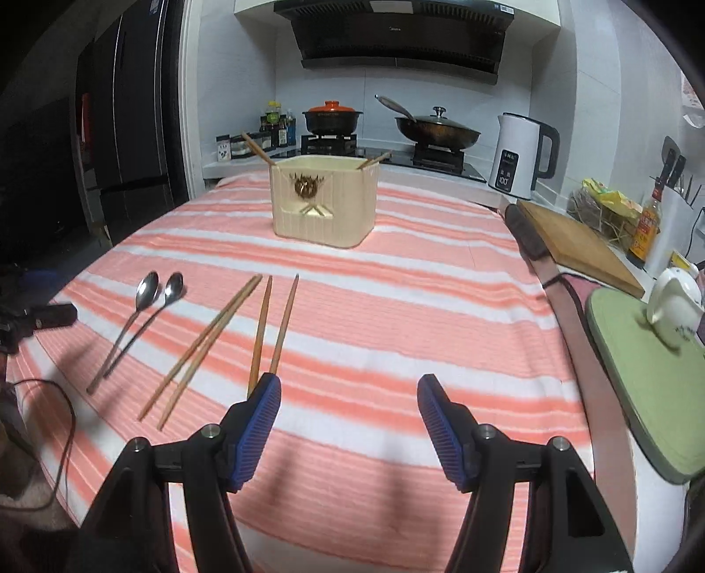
Relative to the camera, the surface at (x=376, y=251) is deeper than the surface at (x=193, y=375) by 19 centimeters.
Measured point to point, the surface at (x=307, y=423) and the surface at (x=321, y=199) are 31 centimeters apart.
The distance from the camera to the surface at (x=321, y=199) is 38 centimeters.
Measured from the camera, the closer of the surface at (x=154, y=266) and the surface at (x=215, y=219) is the surface at (x=154, y=266).
The surface at (x=307, y=423) is at a depth of 20 centimeters.
